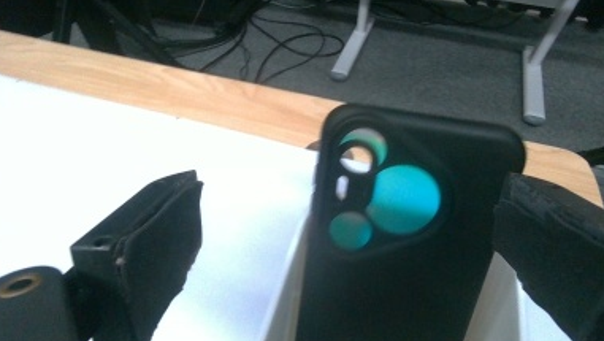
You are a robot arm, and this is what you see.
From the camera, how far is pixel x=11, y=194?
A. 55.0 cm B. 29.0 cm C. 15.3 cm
B. 29.0 cm

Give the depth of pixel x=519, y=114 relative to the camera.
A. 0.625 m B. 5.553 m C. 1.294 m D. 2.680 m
C. 1.294 m

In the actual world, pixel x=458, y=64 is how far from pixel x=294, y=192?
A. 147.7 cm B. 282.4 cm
A. 147.7 cm

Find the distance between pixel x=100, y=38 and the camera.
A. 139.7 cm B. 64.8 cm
A. 139.7 cm

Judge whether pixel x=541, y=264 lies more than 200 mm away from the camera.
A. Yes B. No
B. No

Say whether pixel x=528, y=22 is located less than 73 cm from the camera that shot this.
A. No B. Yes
A. No

